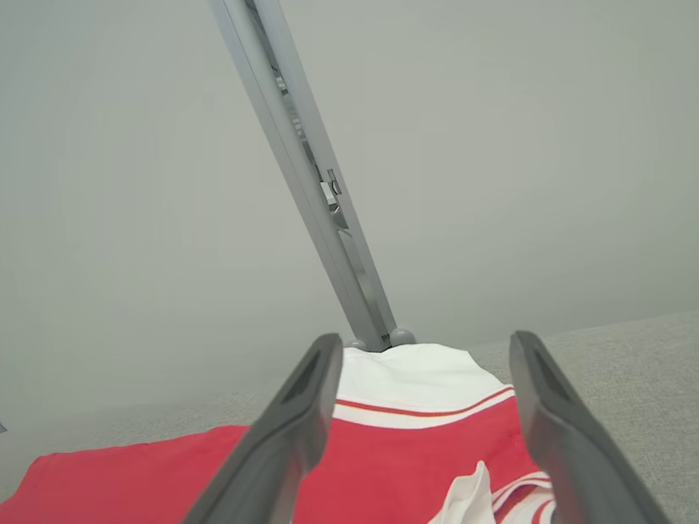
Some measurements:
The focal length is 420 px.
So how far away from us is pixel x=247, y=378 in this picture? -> That's 804 mm.
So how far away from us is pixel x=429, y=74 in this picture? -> That's 504 mm.
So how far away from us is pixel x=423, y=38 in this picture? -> That's 490 mm.
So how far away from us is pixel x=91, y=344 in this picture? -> That's 884 mm.
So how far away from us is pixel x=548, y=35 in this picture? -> That's 444 mm.
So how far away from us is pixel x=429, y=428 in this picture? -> That's 258 mm.
